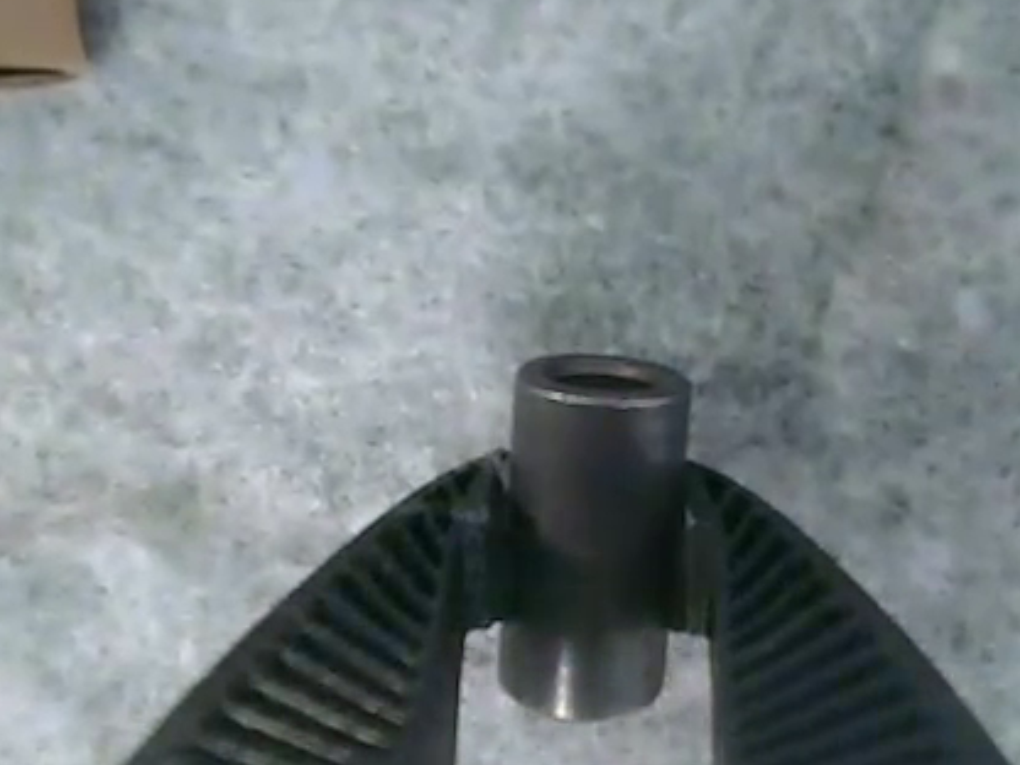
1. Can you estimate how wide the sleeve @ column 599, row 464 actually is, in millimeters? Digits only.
18
